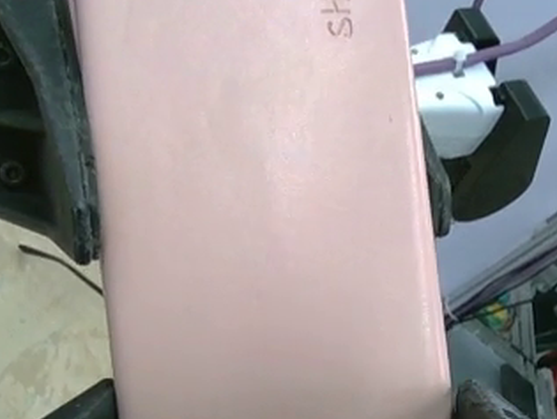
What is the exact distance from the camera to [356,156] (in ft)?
0.446

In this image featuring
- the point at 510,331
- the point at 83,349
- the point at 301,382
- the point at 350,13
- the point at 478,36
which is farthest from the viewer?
the point at 510,331

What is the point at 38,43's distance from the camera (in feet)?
0.493

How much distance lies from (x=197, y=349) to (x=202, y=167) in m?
0.035

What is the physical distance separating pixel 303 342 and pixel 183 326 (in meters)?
0.022

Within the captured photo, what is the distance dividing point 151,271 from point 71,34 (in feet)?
0.188

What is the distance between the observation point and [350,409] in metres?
0.124

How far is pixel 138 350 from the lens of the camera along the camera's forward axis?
12.6cm

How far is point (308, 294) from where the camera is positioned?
0.128m

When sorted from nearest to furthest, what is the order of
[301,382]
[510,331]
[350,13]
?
[301,382] < [350,13] < [510,331]

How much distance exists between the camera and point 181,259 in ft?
0.426

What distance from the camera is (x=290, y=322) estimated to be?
127 millimetres

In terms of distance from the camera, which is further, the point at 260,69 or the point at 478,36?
the point at 478,36

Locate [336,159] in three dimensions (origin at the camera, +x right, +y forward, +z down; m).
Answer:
(0.012, 0.136, -0.009)

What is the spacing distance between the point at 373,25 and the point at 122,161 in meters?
0.058

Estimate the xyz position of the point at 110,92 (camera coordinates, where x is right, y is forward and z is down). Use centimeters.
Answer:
(-3.2, 13.7, -2.2)

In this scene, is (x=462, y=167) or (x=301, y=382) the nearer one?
(x=301, y=382)

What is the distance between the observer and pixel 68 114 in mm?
141

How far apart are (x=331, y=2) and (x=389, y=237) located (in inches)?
1.99

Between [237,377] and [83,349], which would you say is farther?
[83,349]

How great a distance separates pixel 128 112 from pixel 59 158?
0.017 meters

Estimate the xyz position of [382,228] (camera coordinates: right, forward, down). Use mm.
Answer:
(20, 132, 4)

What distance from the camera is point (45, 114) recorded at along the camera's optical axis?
0.470 ft
